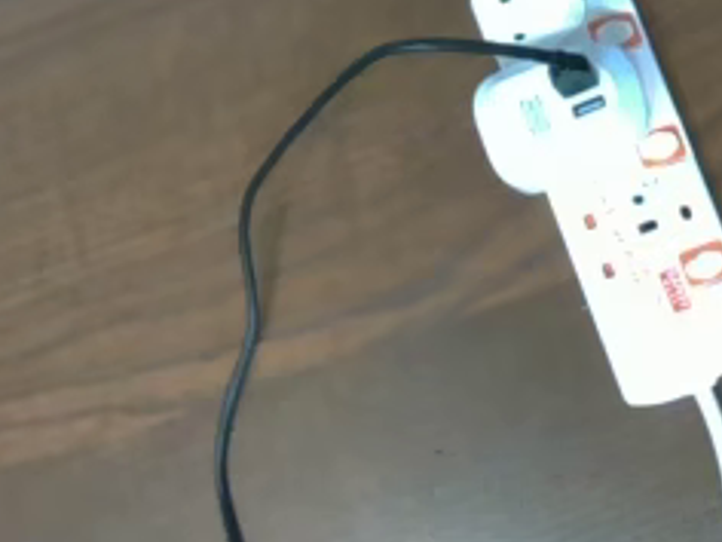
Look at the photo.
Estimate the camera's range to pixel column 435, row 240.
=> About 0.463 m
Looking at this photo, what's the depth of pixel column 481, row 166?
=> About 0.459 m
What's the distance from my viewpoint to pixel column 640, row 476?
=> About 0.428 m
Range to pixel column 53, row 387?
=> About 0.513 m
